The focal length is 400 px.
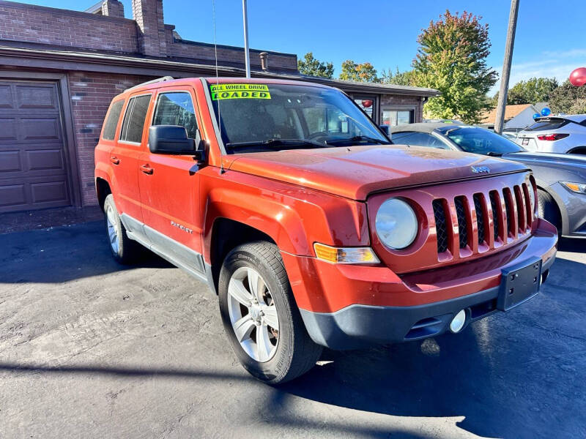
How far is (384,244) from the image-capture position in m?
1.91

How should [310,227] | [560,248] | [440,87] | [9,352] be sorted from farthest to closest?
[440,87], [560,248], [9,352], [310,227]

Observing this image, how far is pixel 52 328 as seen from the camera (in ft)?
10.7

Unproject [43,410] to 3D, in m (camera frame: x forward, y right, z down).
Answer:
(2.28, -1.42, 1.08)

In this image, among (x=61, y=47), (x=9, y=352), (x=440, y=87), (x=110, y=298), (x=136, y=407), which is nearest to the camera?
(x=136, y=407)

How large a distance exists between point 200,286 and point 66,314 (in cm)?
122

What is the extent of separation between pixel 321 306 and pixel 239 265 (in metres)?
0.71

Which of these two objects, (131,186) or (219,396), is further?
(131,186)

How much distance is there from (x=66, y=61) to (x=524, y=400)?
28.1 feet

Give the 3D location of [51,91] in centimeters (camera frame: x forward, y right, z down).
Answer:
(781, -470, -249)

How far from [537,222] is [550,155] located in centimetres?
323

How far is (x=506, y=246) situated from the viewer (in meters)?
2.34

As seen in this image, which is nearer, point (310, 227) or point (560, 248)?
point (310, 227)

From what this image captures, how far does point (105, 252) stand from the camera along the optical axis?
5422 millimetres

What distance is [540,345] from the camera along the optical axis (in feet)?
9.50

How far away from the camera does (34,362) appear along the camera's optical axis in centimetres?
277

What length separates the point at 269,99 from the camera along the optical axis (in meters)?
3.19

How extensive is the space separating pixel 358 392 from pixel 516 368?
1088 millimetres

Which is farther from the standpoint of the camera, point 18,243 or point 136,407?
point 18,243

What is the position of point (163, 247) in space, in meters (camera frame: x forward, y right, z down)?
(3.50, -1.13, 0.25)

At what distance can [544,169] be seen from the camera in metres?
5.05

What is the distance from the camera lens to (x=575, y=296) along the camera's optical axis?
374cm

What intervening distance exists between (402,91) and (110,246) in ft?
40.5
